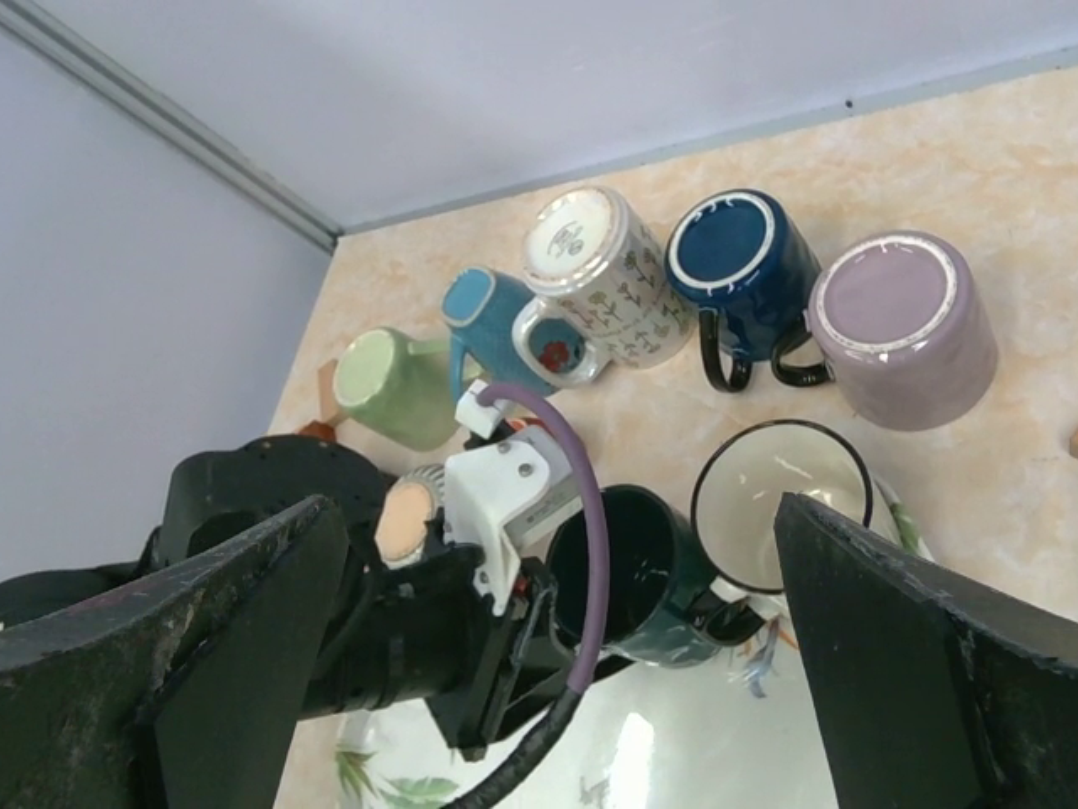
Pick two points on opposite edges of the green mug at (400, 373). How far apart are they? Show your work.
True size ≈ 8.8 cm
Endpoints: (388, 438), (408, 337)
Size in pixels = √((408 − 388)² + (438 − 337)²) = 103 px
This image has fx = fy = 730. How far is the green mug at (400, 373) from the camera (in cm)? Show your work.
Depth = focal length × true size / size in pixels = 730 × 8.8 / 103 = 62.4 cm
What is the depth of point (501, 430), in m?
0.326
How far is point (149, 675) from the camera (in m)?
0.081
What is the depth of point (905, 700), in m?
0.093
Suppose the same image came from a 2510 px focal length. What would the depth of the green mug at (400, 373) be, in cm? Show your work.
Depth = focal length × true size / size in pixels = 2510 × 8.8 / 103 = 214.4 cm
